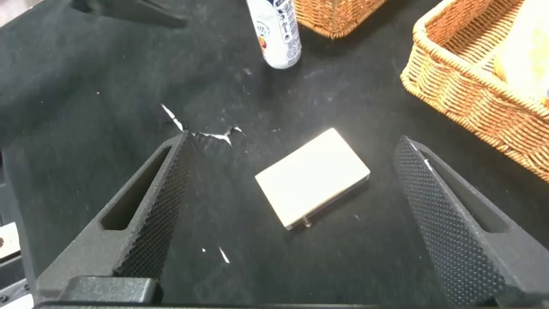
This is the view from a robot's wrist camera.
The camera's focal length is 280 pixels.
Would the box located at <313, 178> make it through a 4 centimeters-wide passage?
No.
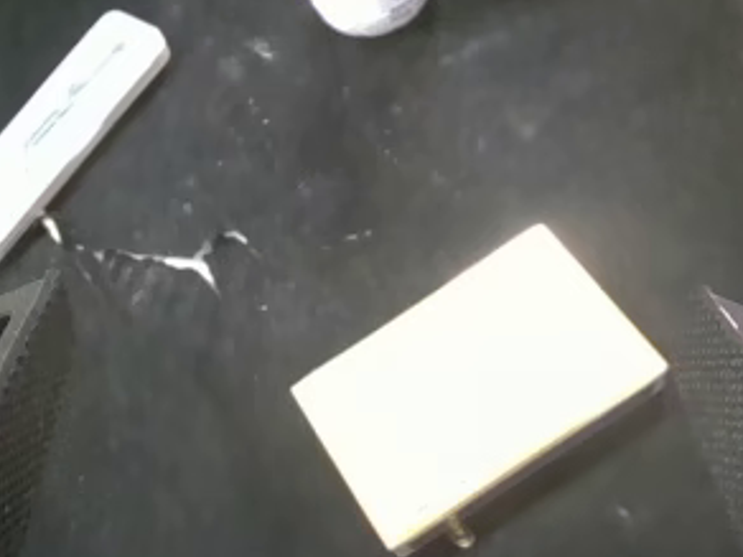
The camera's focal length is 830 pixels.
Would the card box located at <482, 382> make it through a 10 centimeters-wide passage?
Yes.
